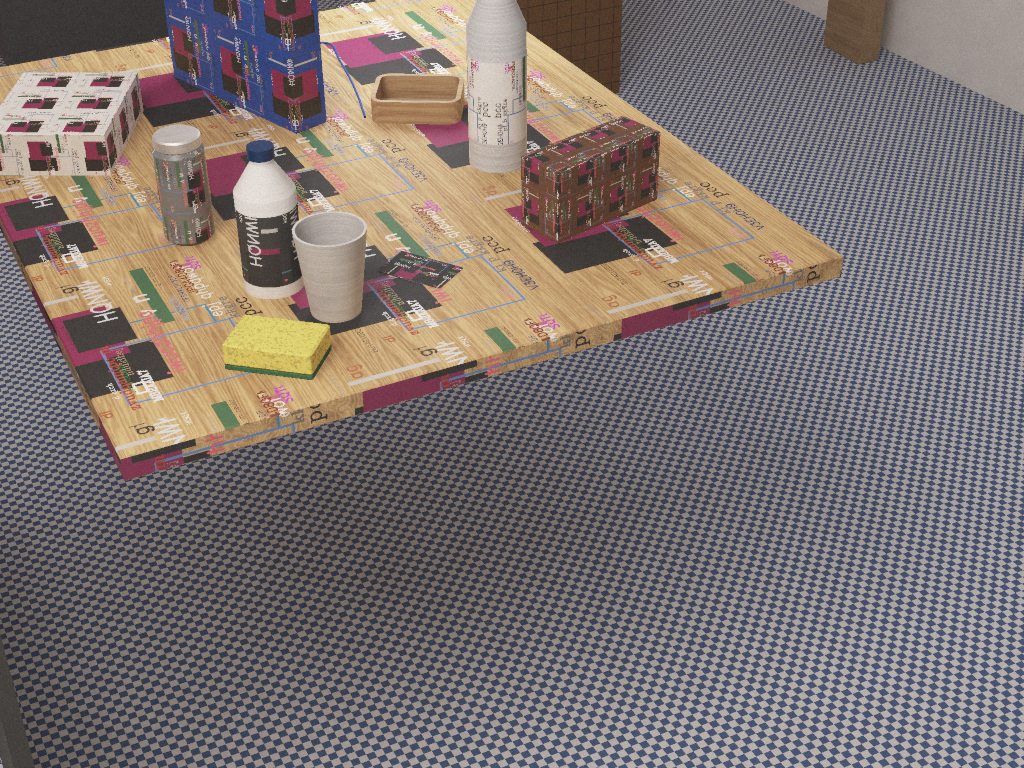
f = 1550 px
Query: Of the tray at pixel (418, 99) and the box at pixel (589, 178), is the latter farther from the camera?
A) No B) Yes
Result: A
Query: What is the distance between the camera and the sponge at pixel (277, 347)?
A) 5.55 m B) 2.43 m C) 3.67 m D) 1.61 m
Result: D
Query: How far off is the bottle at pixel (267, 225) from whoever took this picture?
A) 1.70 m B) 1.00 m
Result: A
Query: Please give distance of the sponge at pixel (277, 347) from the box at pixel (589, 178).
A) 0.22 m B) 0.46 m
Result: B
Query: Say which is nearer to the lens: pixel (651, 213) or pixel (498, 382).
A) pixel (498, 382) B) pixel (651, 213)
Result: B
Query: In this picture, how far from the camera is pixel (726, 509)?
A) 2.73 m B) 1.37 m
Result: A
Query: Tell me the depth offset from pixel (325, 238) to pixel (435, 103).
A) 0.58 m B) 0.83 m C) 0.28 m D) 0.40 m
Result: D
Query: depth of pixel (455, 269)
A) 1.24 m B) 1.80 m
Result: B
